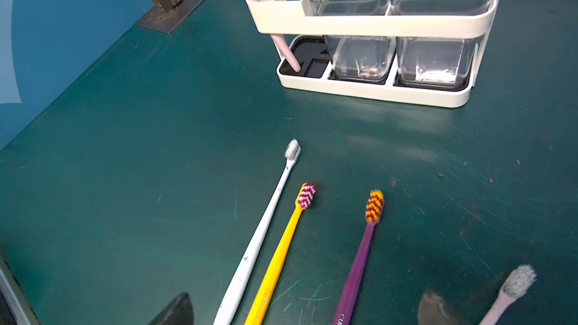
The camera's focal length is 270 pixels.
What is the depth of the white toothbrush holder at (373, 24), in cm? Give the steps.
Actual span ≈ 21.3 cm
Edge pixels: (276, 44), (495, 15)
Span in pixels = sqrt((495 - 276)^2 + (44 - 15)^2) = 221 px
Distance from the camera = focal length * actual span / span in pixels = 270 * 21.3 / 221 = 26.0 cm
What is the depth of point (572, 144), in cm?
23.6
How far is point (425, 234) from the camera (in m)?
0.230
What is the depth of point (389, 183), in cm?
26.2
